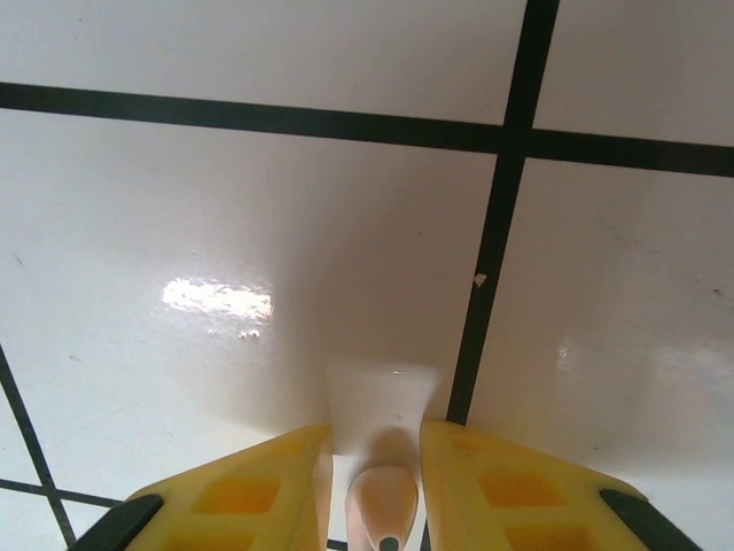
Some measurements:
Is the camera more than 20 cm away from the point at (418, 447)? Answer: no
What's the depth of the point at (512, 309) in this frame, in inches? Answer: 3.0 in
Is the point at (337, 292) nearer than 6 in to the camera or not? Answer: yes
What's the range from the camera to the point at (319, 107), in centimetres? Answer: 6.5 cm
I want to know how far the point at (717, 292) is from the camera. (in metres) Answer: 0.069 m
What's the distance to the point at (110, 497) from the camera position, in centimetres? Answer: 11.7 cm
